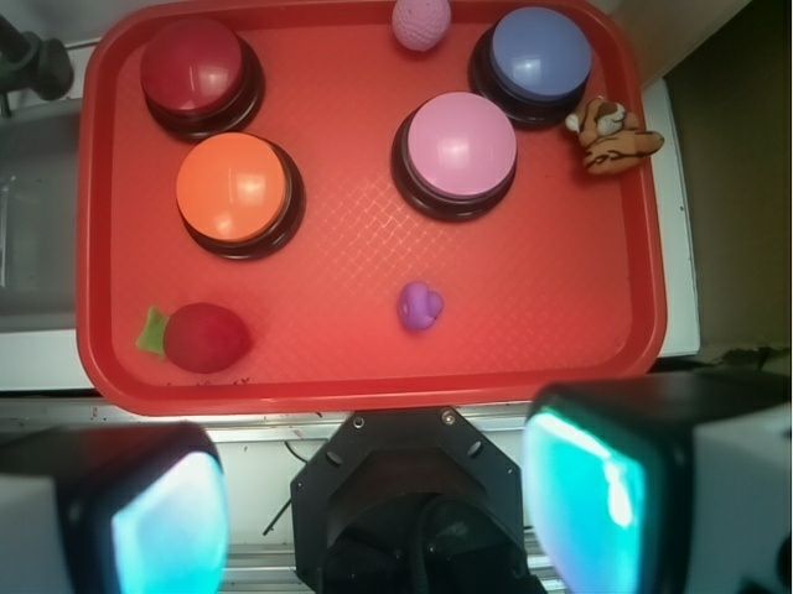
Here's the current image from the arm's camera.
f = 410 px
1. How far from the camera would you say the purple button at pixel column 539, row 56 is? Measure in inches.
approximately 10.1 in
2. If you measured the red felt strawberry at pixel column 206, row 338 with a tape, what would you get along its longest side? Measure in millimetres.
approximately 65 mm
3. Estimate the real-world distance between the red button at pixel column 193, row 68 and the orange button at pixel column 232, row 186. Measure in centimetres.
approximately 8.8 cm
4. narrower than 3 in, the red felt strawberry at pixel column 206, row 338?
yes
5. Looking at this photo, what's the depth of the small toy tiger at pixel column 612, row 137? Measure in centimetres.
approximately 26.4 cm
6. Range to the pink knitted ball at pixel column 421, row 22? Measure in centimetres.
approximately 26.6 cm
